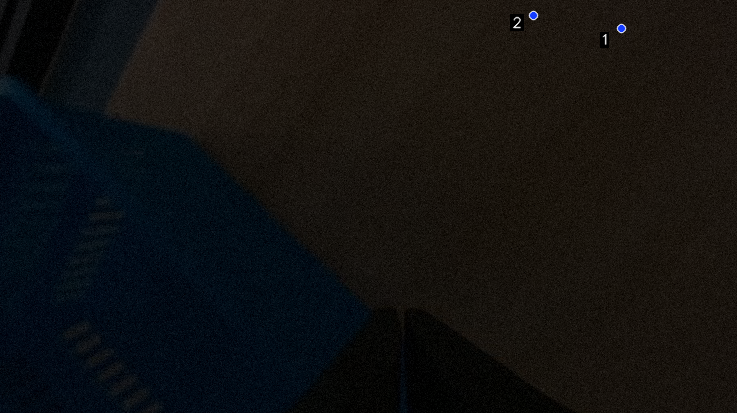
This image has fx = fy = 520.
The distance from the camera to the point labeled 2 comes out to 13 centimetres.
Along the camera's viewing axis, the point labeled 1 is 12 centimetres out.
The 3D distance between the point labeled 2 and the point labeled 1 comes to 2 centimetres.
